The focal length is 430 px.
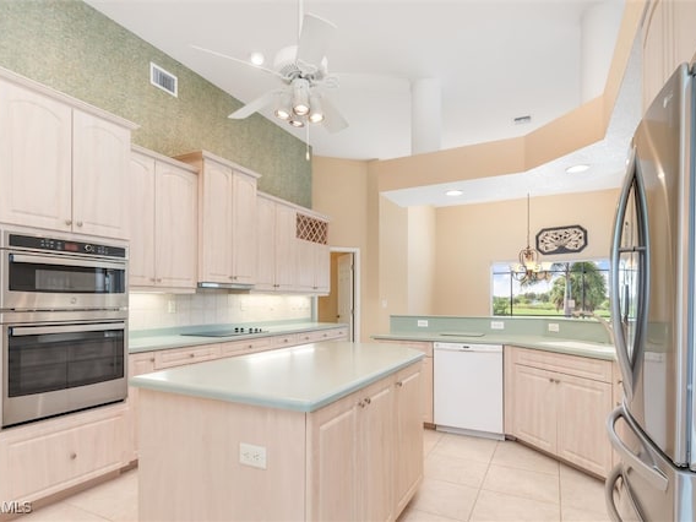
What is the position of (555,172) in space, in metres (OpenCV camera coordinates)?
(1.74, -0.75, 3.62)

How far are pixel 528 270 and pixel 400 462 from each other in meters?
5.09

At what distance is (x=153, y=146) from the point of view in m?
3.83

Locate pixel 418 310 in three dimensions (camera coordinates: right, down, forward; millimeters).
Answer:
(1325, 934, 8107)

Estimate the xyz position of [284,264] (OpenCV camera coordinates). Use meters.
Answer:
(-0.79, 0.04, 5.29)

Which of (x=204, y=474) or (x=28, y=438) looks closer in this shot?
(x=204, y=474)

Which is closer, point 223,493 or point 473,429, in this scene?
point 223,493

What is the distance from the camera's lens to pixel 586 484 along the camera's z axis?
2.95 meters

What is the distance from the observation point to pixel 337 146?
6.33 m

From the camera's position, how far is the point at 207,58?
13.2 ft

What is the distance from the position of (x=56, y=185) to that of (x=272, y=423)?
81.2 inches

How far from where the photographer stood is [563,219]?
813 centimetres

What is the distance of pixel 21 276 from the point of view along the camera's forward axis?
2.35m

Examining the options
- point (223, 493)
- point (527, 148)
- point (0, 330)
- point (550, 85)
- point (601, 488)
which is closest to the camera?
point (223, 493)

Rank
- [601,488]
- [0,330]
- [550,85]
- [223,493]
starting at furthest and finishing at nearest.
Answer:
[550,85] > [601,488] > [0,330] > [223,493]

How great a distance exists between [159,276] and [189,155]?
3.88 feet

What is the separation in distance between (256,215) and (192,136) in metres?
1.03

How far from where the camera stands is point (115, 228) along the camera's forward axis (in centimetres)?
290

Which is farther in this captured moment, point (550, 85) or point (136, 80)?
point (550, 85)

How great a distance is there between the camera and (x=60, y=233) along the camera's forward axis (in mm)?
2557

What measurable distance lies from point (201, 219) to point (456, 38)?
9.11 feet

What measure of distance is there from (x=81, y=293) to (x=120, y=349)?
481 millimetres

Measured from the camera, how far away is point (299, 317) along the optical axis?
621 centimetres
